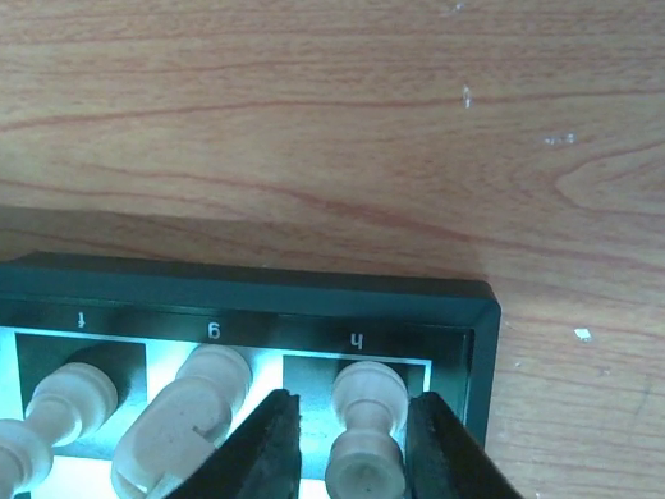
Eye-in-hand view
Operator: farther from camera: the surface at x=446, y=443 than the surface at x=450, y=329? Reply YES or NO.
Robot: NO
Operator: Need depth of the surface at x=402, y=151 from the camera. I need it in inches.
Robot: 4.6
Operator: Tell me how far into the scene the surface at x=624, y=154 sits, measured from the camera. I need it in inches.
Robot: 4.3
Operator: How far off is the surface at x=49, y=388 from whoever took this picture in inches?
Robot: 4.3
Operator: Would you say the surface at x=599, y=51 lies more than 3 inches from where the camera is? Reply YES or NO.
Robot: YES
Operator: Report the depth value at the surface at x=59, y=392. I need it in inches.
Robot: 4.3
